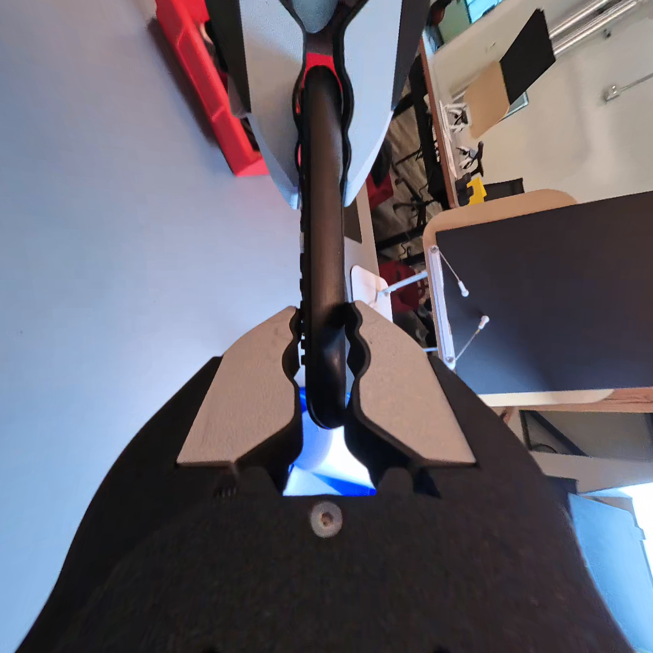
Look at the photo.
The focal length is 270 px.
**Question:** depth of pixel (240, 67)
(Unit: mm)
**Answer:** roughly 125 mm

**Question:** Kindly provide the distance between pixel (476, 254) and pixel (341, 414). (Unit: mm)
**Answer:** roughly 452 mm

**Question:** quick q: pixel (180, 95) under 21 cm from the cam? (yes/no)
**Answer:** no

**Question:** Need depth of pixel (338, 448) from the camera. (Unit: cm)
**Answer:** roughly 32.7 cm

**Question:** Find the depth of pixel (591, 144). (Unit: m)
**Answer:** roughly 3.401 m

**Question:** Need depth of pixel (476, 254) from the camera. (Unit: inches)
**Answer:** roughly 18.3 in

